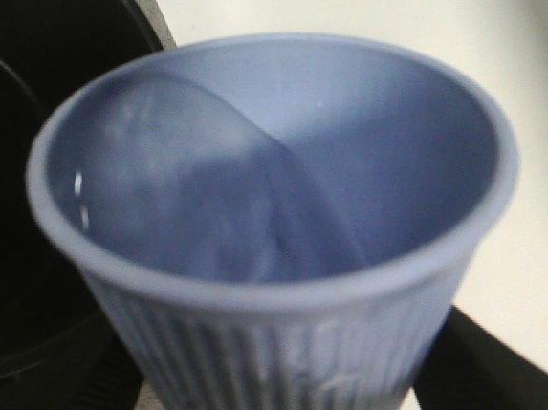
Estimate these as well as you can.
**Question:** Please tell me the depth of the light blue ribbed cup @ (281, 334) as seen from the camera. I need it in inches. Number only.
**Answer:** 2.3

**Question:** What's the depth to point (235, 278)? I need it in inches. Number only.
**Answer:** 5.3

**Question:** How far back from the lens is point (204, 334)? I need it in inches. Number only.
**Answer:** 2.4

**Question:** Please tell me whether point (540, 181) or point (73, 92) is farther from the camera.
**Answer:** point (540, 181)

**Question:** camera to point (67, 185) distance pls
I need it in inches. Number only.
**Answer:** 3.2

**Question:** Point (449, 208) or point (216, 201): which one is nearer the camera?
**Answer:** point (449, 208)

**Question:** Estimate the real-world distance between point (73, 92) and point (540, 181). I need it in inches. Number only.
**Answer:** 11.5

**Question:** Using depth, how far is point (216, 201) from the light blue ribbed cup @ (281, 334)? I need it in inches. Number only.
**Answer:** 2.8

